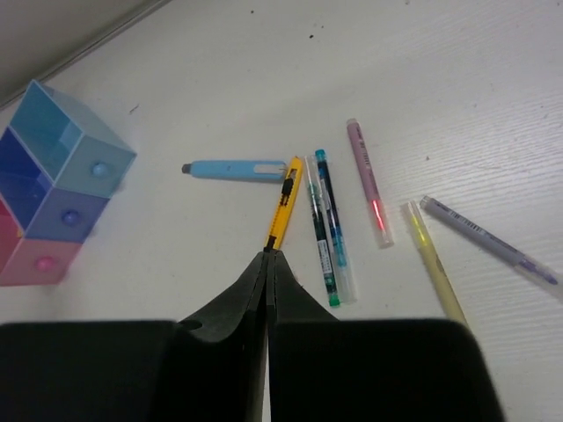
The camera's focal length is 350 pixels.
* **camera depth of the spot at (530,110):** 264mm.
* **camera-nearest of the spot at (465,35) and the spot at (470,356):** The spot at (470,356).
* **closer: the spot at (471,196) or the spot at (87,198):** The spot at (471,196).
* **the spot at (24,263) distance from viewpoint:** 429mm.
